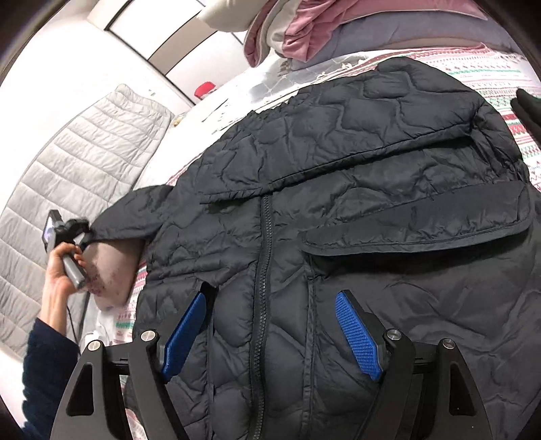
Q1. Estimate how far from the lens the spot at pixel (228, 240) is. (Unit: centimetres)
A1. 24.6 cm.

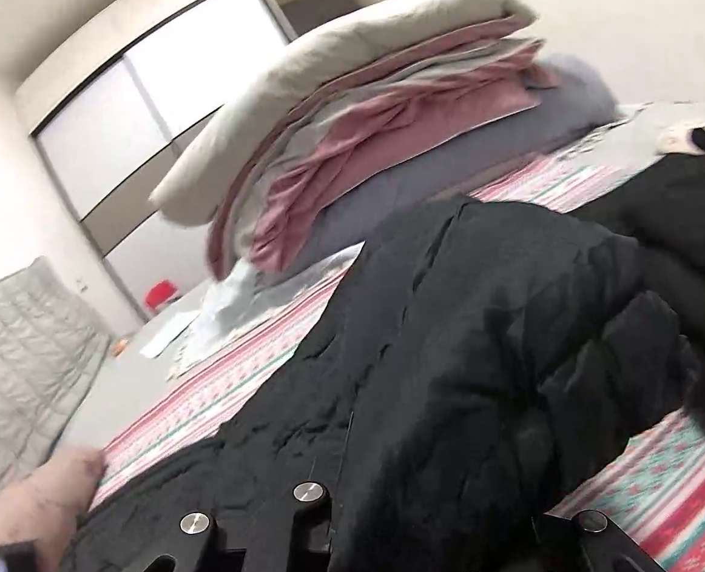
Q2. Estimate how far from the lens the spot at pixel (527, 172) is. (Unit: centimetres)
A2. 64.5 cm.

